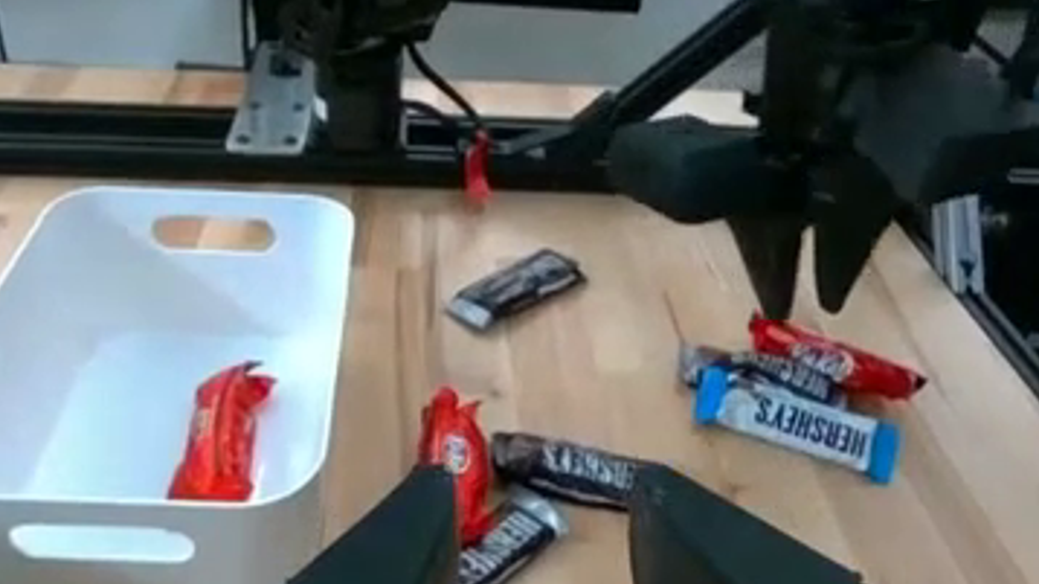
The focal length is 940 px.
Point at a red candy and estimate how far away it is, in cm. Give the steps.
Pixel: (863, 373)
Edge pixels: (752, 332), (912, 391)
Apparent size = √((912 - 752)² + (391 - 332)²) = 171 px
True size ≈ 8.2 cm
Depth = focal length · true size / apparent size = 940 · 8.2 / 171 = 45.1 cm
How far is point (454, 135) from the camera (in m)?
0.640
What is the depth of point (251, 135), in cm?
61.2
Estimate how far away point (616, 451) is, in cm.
43.2
